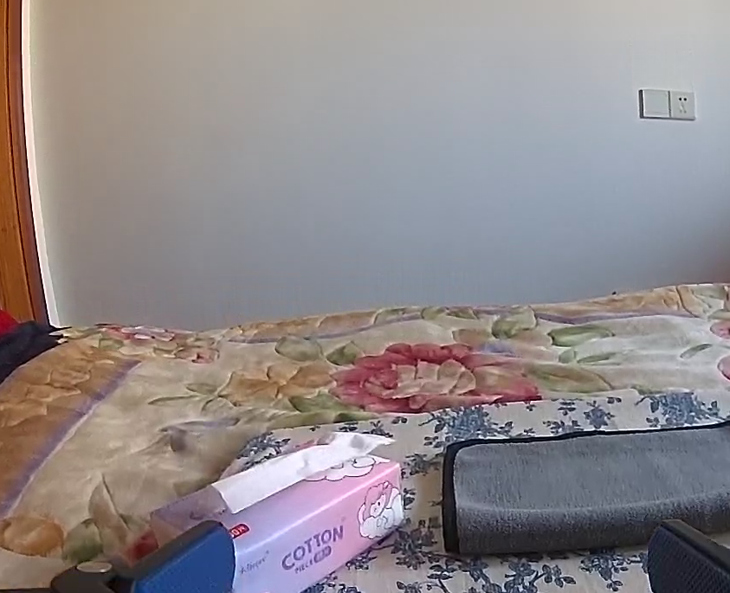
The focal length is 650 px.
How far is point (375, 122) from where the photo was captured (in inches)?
68.33

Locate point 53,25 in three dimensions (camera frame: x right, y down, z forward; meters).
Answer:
(-0.998, -0.874, 1.742)

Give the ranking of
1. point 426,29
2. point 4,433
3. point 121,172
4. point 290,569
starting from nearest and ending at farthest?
point 290,569 → point 4,433 → point 426,29 → point 121,172

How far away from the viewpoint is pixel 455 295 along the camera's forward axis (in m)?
1.814

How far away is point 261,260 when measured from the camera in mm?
1845

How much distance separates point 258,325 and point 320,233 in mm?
736

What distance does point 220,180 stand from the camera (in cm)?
180.7

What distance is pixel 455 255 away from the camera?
70.50 inches

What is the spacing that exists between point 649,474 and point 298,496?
0.279 m

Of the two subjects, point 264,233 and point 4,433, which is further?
point 264,233

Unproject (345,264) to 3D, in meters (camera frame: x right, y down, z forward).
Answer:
(-0.054, -0.091, 1.826)

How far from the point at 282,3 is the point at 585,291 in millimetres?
1193

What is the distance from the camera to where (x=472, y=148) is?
1.724m

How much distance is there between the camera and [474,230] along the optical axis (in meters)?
1.770

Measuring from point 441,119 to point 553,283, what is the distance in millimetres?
561

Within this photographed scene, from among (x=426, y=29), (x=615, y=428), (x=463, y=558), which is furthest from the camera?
(x=426, y=29)

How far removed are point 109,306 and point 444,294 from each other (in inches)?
40.74

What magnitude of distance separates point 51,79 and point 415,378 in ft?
5.362

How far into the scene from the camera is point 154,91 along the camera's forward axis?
1766 mm

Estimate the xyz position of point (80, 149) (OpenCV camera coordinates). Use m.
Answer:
(-0.879, -0.468, 1.821)

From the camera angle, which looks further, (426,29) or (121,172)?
(121,172)

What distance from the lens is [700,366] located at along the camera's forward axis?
29.79 inches

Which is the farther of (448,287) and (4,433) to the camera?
(448,287)
